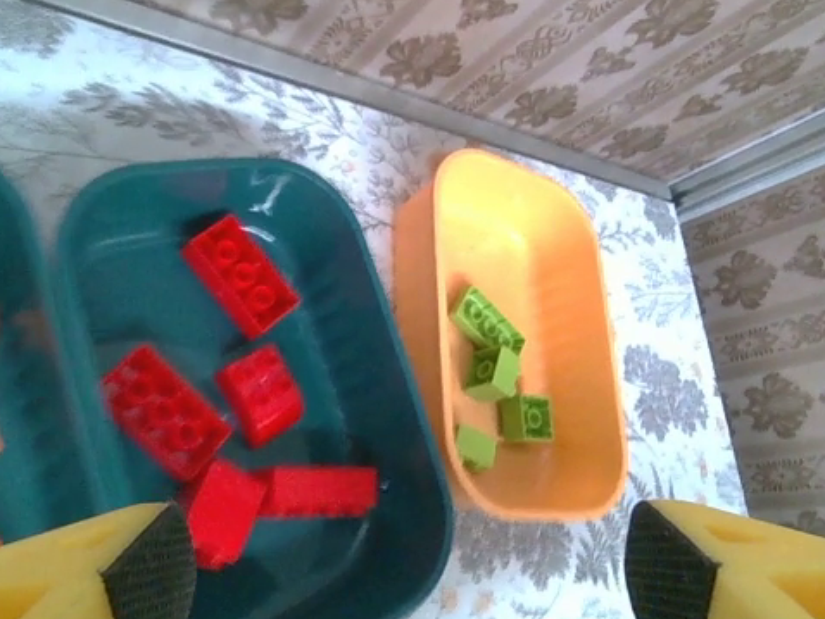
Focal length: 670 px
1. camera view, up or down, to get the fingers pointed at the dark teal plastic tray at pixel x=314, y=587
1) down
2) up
1) down
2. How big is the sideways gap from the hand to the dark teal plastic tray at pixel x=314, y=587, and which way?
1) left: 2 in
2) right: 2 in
1) left: 2 in
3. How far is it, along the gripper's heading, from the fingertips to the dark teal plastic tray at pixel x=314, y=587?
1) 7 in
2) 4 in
1) 7 in
